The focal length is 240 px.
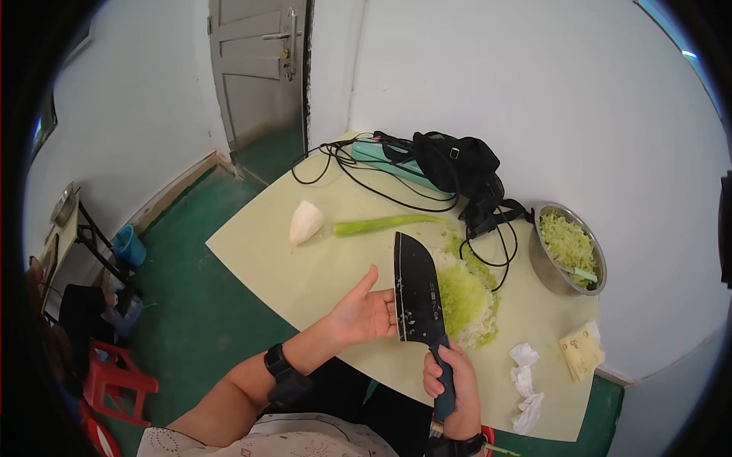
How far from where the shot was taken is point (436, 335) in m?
0.295

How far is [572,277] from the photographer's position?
17.57 inches

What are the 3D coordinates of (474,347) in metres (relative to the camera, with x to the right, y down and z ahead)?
(0.173, 0.217, 0.372)

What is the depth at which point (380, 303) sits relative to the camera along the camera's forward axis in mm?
330

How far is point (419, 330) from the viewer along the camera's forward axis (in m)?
0.299

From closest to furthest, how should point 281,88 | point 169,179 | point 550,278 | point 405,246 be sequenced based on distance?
point 405,246
point 550,278
point 281,88
point 169,179

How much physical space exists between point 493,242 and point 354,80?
63.1 centimetres

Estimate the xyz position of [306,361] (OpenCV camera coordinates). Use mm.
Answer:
(-102, 178, 271)

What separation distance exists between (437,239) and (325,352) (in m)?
0.341

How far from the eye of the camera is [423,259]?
351mm

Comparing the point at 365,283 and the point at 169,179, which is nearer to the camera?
the point at 365,283

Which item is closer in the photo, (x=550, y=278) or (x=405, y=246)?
(x=405, y=246)

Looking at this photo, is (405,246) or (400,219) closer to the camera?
(405,246)

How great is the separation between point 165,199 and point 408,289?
195.9cm

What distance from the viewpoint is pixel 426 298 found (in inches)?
12.64

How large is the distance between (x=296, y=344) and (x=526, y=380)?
0.416 m

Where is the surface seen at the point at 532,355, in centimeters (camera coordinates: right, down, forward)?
(30.1, 25.0, 34.5)

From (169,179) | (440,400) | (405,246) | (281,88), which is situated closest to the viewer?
(440,400)

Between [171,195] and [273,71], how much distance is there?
1346 mm

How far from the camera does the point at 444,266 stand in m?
0.441

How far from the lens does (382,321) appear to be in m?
0.317

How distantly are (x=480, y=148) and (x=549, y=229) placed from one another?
11.55 inches

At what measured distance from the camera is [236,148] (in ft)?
4.193
